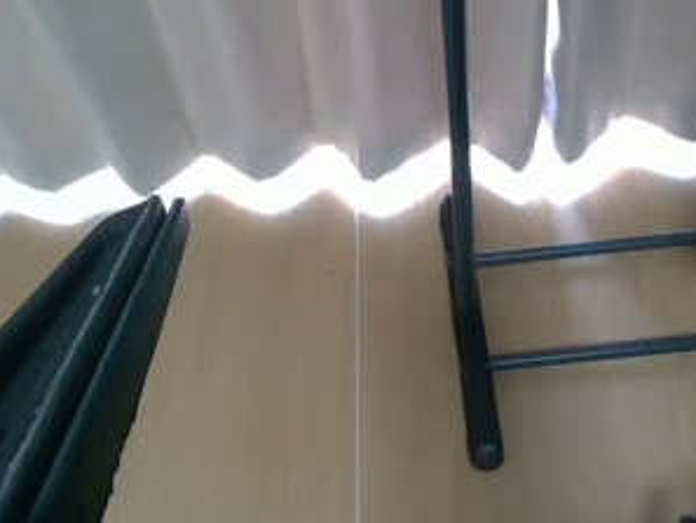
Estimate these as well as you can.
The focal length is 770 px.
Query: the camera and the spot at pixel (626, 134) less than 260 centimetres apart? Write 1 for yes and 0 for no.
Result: 1
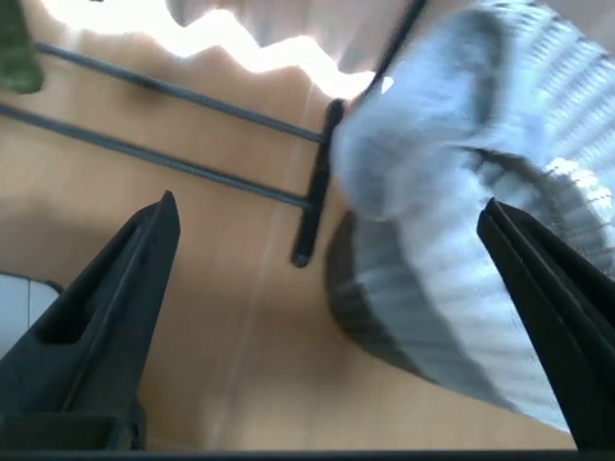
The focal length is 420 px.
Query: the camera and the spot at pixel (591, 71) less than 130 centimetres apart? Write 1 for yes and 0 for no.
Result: 1
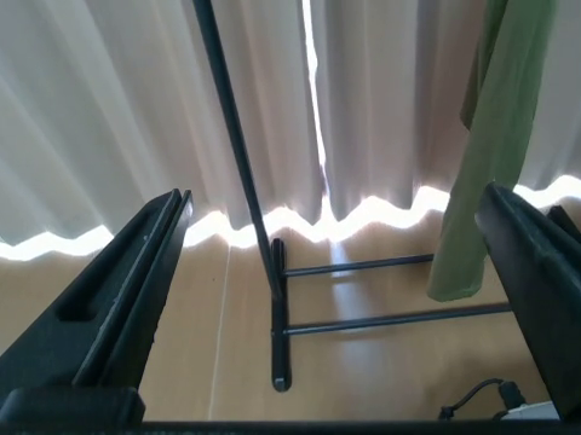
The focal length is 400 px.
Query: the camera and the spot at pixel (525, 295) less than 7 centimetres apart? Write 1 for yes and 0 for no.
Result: 0
